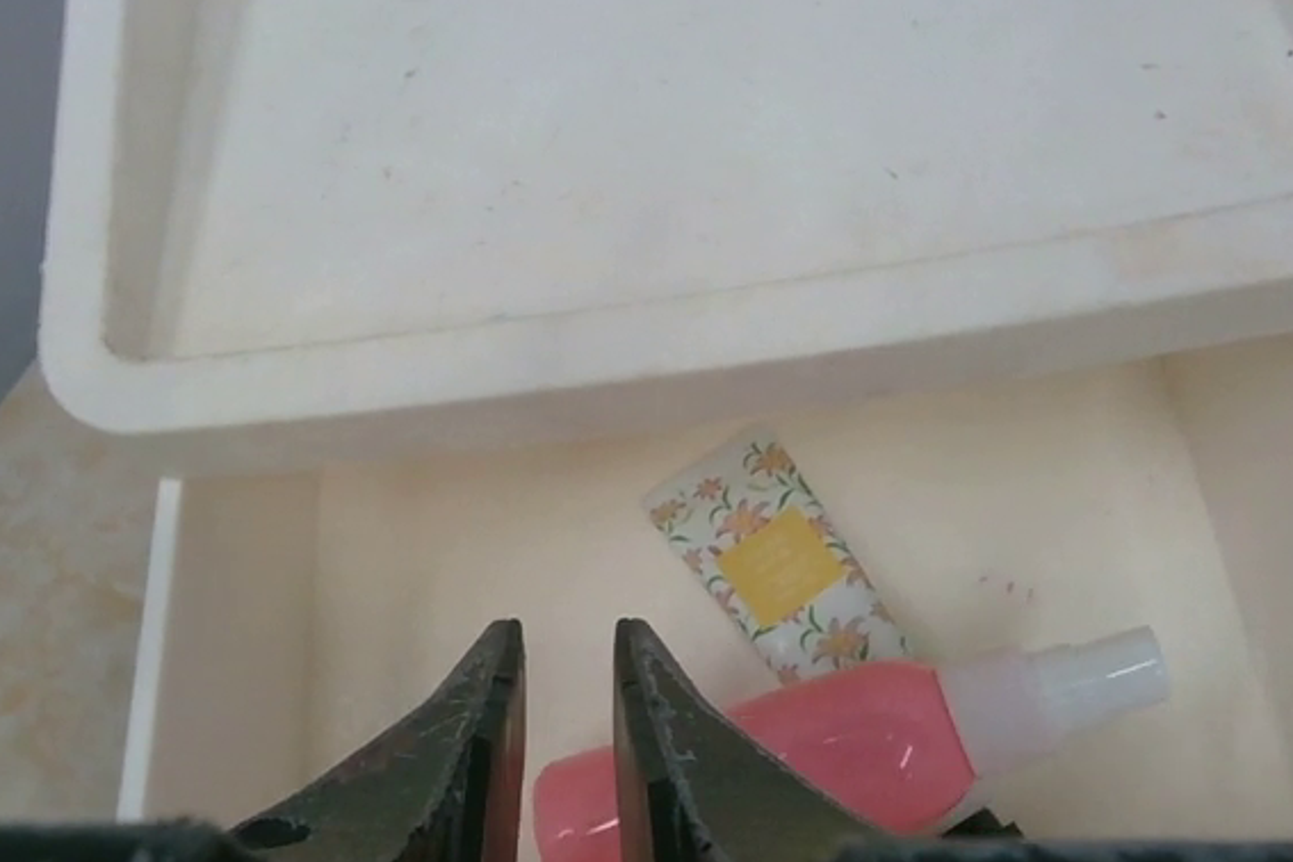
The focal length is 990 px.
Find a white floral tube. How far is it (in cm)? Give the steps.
Location: (739, 518)
Opposite edges: (723, 610), (838, 536)
Size in the image = √((838 - 723)² + (610 - 536)²) = 137 px
Real size ≈ 3.2 cm
Distance from the camera = focal length · real size / size in the image = 990 · 3.2 / 137 = 23.1 cm
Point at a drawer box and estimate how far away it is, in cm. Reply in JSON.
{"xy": [1189, 495], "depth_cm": 23.8}
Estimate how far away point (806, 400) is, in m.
0.188
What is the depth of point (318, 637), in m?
0.259
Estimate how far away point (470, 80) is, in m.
0.224
